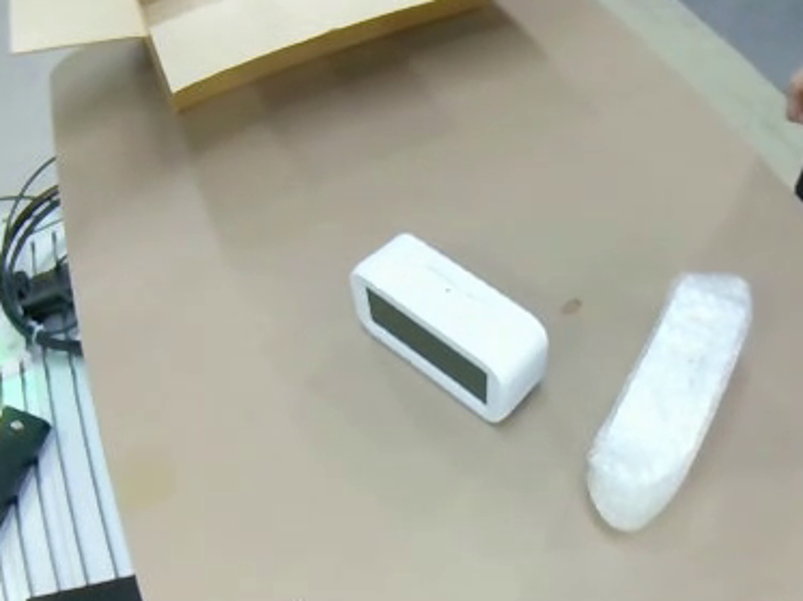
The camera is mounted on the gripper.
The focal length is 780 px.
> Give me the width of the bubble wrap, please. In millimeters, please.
53
